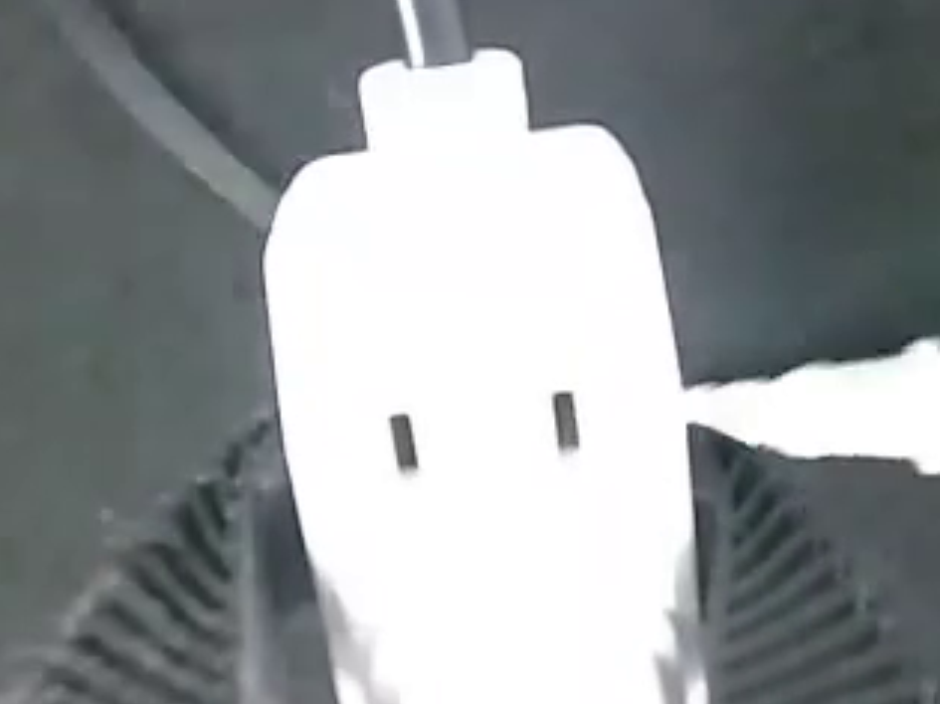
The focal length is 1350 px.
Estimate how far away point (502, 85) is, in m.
0.115
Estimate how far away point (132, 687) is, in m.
0.093
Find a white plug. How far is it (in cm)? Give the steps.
Pixel: (470, 326)
Edge pixels: (311, 559), (690, 517)
Apparent span = √((690 − 311)² + (559 − 517)²) = 381 px
Actual span ≈ 3.1 cm
Depth = focal length × actual span ÷ apparent span = 1350 × 3.1 ÷ 381 = 11.0 cm
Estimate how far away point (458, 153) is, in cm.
11.3
